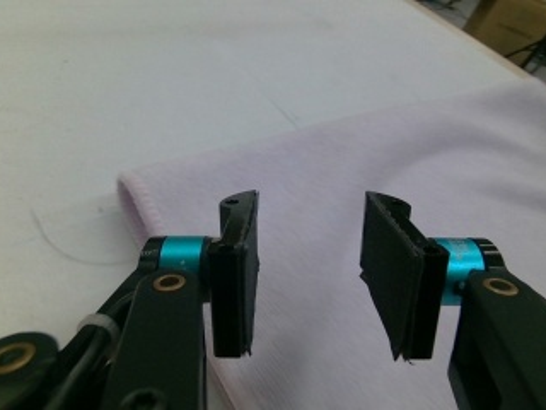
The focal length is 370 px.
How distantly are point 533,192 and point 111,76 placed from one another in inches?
11.02

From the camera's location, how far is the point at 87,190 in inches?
6.16

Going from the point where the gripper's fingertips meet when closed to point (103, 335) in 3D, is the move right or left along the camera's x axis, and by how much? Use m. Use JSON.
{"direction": "left", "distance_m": 0.038}

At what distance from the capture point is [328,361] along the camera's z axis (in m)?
0.135

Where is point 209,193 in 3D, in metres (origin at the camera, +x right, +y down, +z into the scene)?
(-0.029, -0.005, 0.166)

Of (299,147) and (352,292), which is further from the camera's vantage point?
(299,147)

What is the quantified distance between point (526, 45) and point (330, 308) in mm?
2901

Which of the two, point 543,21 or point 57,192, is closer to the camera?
point 57,192

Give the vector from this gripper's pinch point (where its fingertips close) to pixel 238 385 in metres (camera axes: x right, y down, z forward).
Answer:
(-0.022, 0.052, 0.008)

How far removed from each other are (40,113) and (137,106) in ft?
0.150

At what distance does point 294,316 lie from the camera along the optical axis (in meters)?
0.143

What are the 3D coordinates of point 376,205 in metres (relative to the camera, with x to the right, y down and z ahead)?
(0.026, 0.000, 0.095)

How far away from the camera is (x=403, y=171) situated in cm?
22.3

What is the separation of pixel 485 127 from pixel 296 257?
0.213m

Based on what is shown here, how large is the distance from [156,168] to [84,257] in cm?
4.8

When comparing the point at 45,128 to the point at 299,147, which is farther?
the point at 299,147

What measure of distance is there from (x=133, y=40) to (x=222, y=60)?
59 millimetres

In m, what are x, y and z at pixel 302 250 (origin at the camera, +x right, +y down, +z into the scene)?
(0.013, 0.020, 0.166)

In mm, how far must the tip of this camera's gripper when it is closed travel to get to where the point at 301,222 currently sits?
62

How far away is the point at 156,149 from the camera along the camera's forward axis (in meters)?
0.183

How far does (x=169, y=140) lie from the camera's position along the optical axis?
0.621ft

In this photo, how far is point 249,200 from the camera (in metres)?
0.094

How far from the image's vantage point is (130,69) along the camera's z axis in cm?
22.1

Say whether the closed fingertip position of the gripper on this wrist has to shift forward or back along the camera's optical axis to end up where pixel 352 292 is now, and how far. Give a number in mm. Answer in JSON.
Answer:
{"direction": "forward", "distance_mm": 44}

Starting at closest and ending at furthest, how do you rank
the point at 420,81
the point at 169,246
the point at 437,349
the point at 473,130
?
the point at 169,246 → the point at 437,349 → the point at 473,130 → the point at 420,81

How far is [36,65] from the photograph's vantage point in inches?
7.93

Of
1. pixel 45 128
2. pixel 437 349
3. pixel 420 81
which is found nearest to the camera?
pixel 437 349
